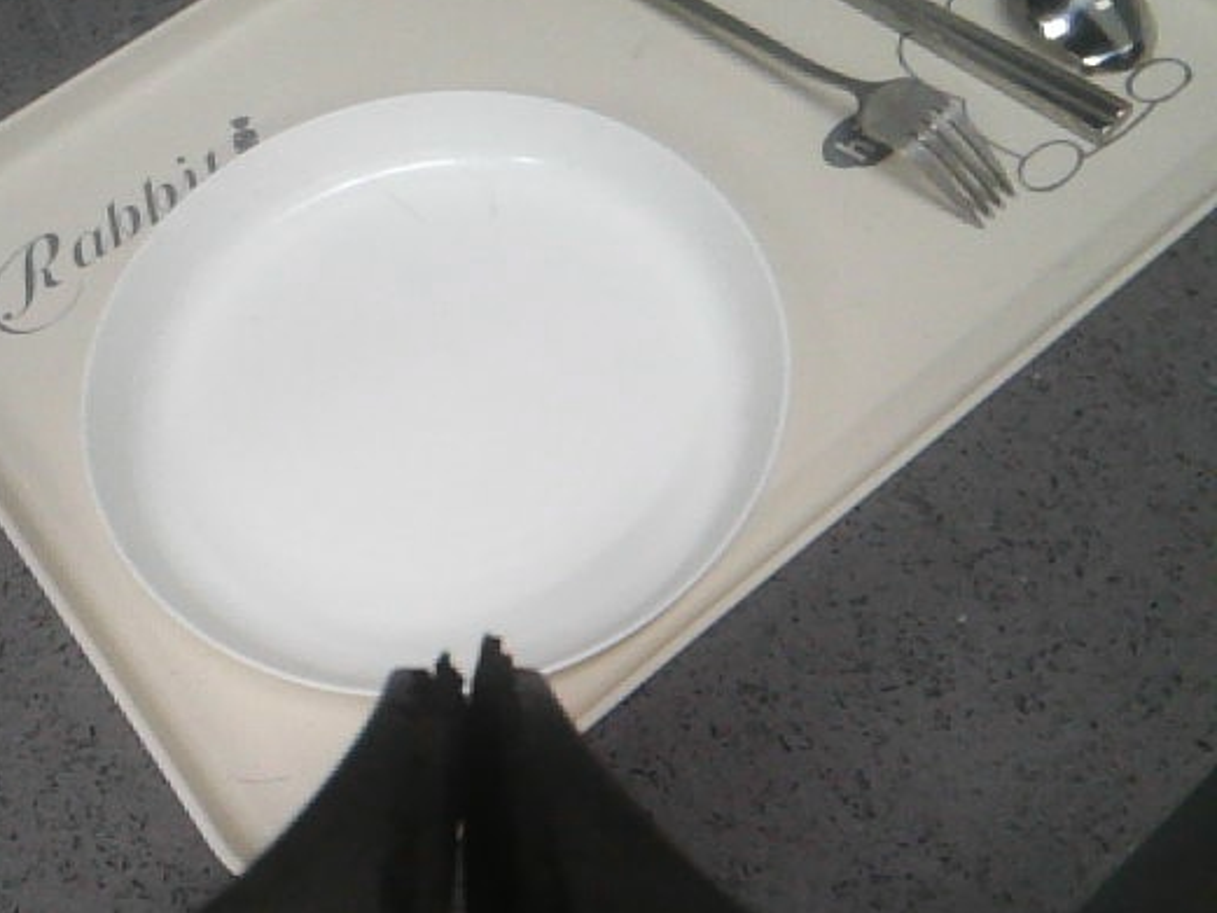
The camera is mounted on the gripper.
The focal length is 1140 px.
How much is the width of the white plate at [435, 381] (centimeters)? 18.3 cm
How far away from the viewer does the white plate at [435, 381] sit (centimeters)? 31.7 cm
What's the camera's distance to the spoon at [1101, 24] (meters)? 0.346 m
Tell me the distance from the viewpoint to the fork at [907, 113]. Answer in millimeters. 328 mm
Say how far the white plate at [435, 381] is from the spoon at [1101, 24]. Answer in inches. 9.0 in
